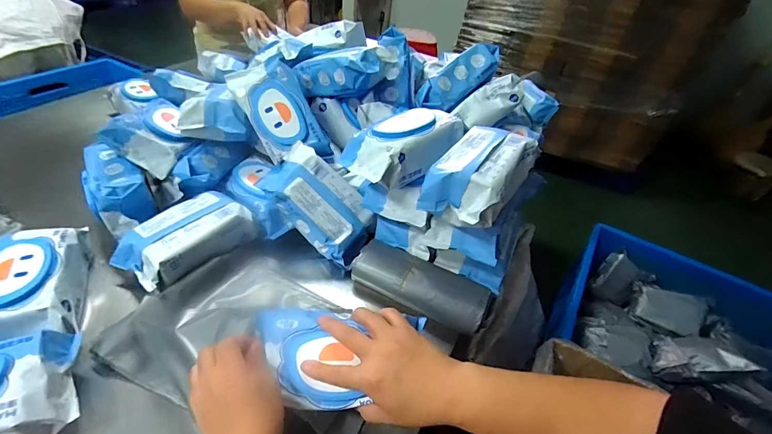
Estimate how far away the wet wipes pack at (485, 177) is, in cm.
50.8
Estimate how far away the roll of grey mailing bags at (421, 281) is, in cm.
56.2
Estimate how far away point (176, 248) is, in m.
0.527
